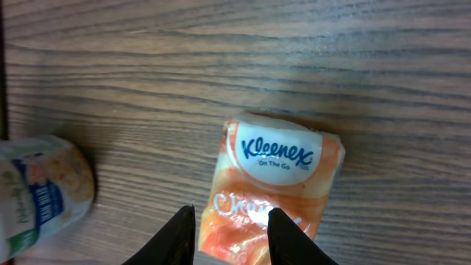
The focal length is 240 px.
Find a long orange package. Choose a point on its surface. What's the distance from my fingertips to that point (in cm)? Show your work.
Where the fingertips would meet: at (232, 219), depth ≈ 9.5 cm
Long orange package: at (280, 159), depth ≈ 9.7 cm
Ahead = object depth − fingertip depth = 9.7 − 9.5 = 0.2 cm
Right of the fingertips ≈ 1.9 cm
Down from the fingertips ≈ -2.4 cm
Total distance = √(ahead² + right² + down²) = √(0.2² + 1.9² + (-2.4)²) = 3.1 cm
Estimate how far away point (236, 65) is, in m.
0.126
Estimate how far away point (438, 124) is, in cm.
10.5
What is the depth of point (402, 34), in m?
0.103
